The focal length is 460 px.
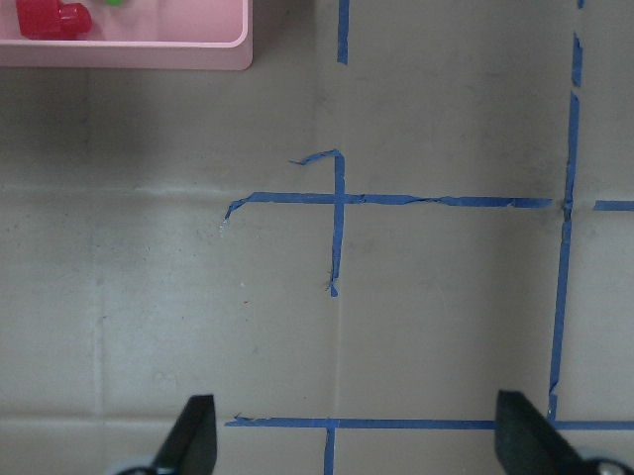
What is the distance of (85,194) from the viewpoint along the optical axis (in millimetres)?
469

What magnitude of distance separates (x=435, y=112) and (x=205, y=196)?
249 millimetres

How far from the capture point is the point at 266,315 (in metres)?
0.48

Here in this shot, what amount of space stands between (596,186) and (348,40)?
0.977ft

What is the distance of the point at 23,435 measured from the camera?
492 mm

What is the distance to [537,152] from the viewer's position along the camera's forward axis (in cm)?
47.4

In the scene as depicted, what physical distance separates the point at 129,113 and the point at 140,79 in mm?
35

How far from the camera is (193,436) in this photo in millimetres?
122

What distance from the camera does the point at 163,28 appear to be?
17.81 inches

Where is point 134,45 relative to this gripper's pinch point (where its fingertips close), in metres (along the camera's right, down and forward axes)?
(-0.157, -0.209, 0.201)

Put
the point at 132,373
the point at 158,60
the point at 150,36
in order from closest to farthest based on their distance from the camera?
the point at 158,60 < the point at 150,36 < the point at 132,373

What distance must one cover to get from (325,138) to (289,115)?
0.04 m

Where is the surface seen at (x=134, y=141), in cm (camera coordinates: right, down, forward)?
(-18.6, -9.8, 46.5)

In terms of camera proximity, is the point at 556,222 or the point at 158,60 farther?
the point at 556,222

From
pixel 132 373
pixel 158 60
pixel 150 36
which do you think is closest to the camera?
pixel 158 60

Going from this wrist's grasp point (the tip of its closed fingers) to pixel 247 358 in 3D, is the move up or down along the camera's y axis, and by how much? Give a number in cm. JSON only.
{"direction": "down", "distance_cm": 7.1}

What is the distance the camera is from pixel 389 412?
49.7 centimetres

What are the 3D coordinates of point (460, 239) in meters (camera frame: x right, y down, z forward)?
(0.147, 0.003, 0.481)

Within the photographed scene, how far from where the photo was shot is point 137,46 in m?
0.36

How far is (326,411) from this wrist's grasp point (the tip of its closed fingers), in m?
0.36

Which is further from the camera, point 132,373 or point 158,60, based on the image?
point 132,373

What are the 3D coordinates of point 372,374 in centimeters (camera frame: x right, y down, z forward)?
(5.8, 14.7, 49.3)

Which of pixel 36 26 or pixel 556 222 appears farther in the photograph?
pixel 556 222

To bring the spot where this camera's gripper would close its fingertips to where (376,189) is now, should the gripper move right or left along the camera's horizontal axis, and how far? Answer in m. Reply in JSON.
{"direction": "right", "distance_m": 0.048}

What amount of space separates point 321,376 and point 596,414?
0.30 meters

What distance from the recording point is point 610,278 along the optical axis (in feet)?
1.60

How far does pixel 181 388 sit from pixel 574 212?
45.3cm
